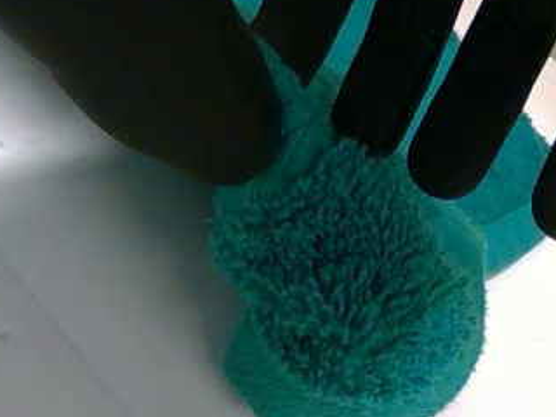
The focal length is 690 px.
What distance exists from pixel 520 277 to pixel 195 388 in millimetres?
155

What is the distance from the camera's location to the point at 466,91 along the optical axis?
0.125m

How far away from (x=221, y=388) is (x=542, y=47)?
9.1 cm

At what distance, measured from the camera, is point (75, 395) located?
0.121m

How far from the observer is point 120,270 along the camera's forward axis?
0.470 feet

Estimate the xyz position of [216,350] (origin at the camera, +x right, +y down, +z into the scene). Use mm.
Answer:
(-12, 29, 143)

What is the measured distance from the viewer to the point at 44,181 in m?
0.149

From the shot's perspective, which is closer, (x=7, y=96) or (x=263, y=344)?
(x=263, y=344)

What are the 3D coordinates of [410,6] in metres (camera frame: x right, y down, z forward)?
(0.025, -0.038, 0.127)

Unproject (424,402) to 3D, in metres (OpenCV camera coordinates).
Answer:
(0.031, 0.040, 0.140)

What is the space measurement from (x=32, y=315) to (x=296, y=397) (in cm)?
5.0

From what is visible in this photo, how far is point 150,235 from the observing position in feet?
0.505

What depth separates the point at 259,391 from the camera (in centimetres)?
13.5

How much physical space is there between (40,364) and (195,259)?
44mm

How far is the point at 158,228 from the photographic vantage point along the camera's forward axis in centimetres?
15.7

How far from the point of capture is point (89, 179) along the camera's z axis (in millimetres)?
156

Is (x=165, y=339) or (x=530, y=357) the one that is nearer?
(x=165, y=339)

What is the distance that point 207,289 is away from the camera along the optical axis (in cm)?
15.3

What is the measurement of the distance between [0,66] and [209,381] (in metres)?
0.088

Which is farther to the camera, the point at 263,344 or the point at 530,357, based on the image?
the point at 530,357

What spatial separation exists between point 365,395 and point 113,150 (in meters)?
0.082

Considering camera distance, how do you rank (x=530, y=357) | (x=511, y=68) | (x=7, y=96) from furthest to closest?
1. (x=530, y=357)
2. (x=7, y=96)
3. (x=511, y=68)

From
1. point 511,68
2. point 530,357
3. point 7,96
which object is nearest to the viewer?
point 511,68
